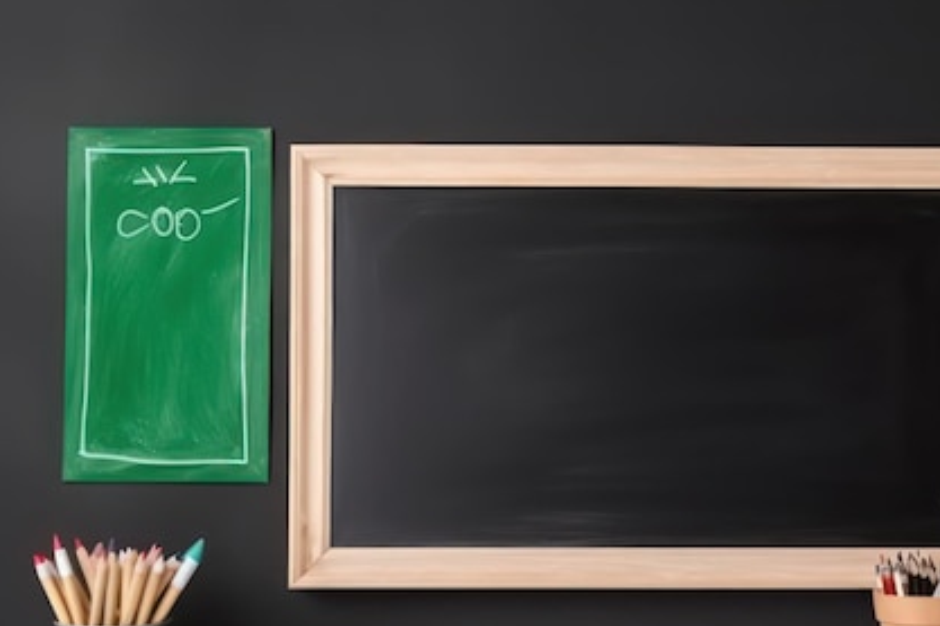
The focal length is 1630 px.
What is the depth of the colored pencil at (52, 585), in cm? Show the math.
Opposite edges: (38, 554), (64, 625)
Physical size across the view: about 9.8 cm
Apparent size = sqrt((64 - 38)^2 + (625 - 554)^2) = 76 px
Distance = focal length * physical size / apparent size = 1630 * 9.8 / 76 = 210.2 cm
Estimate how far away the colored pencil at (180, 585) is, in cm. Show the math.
Opposite edges: (201, 538), (158, 624)
Physical size across the view: about 12.6 cm
Apparent size = sqrt((201 - 158)^2 + (624 - 538)^2) = 96 px
Distance = focal length * physical size / apparent size = 1630 * 12.6 / 96 = 213.9 cm
